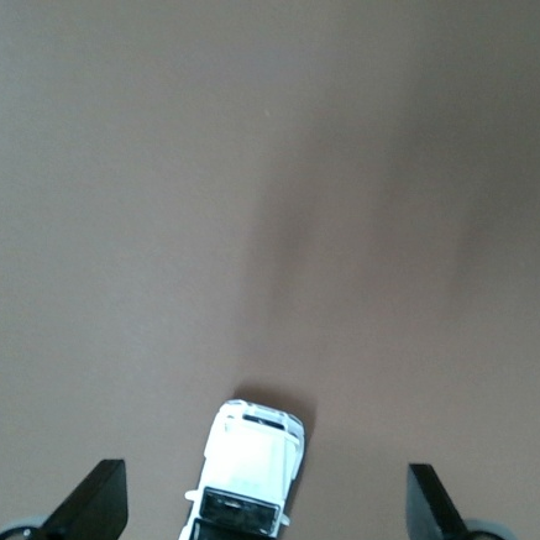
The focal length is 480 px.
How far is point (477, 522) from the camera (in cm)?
28.9
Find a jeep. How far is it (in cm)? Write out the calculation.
Pixel: (239, 496)
Opposite edges: (187, 492), (284, 513)
Span in pixels = sqrt((284 - 187)^2 + (513 - 492)^2) = 99 px
Real span ≈ 5.3 cm
Distance = focal length * real span / span in pixels = 480 * 5.3 / 99 = 25.7 cm
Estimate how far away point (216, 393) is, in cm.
28.1
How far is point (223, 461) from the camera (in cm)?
25.3
